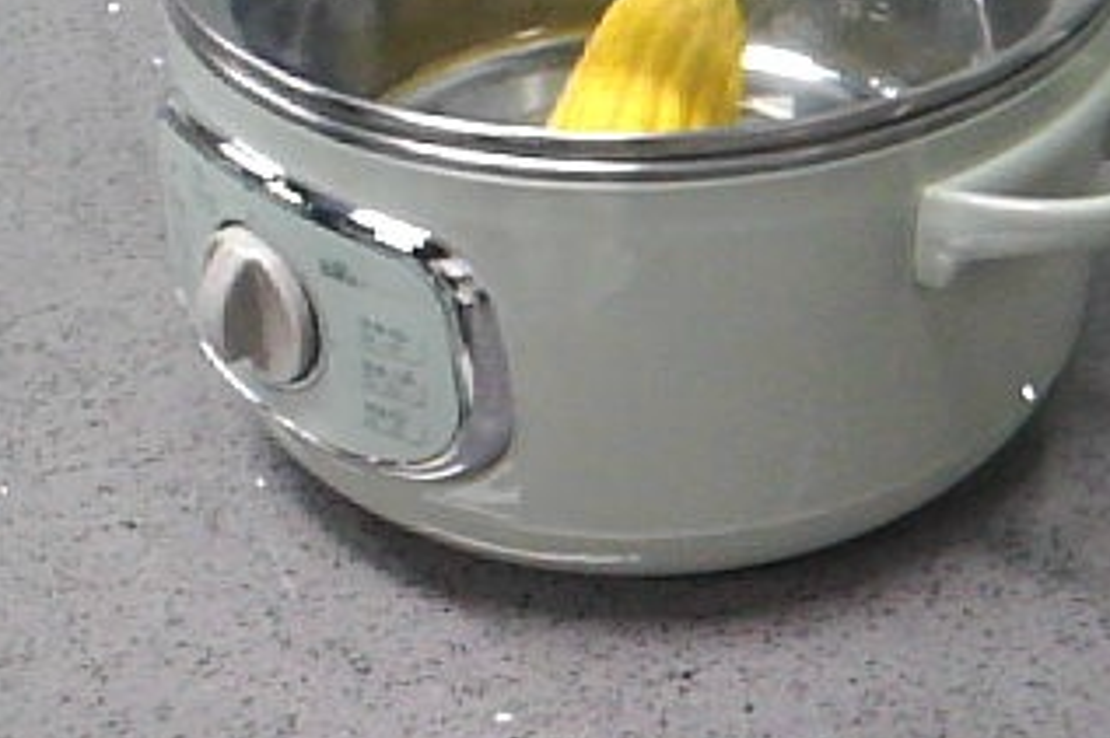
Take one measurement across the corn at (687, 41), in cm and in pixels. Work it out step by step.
Real size ~ 4.3 cm
Edge pixels: (590, 41), (744, 41)
Apparent size = 744 - 590 = 154 px
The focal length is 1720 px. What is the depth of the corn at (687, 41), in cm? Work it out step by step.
Distance from the camera = focal length * real size / apparent size = 1720 * 4.3 / 154 = 48.0 cm
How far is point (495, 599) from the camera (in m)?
0.45
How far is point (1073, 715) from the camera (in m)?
0.41
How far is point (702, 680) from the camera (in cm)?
42.3
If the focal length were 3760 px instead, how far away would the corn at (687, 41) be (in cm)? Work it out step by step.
Distance from the camera = focal length * real size / apparent size = 3760 * 4.3 / 154 = 105.0 cm
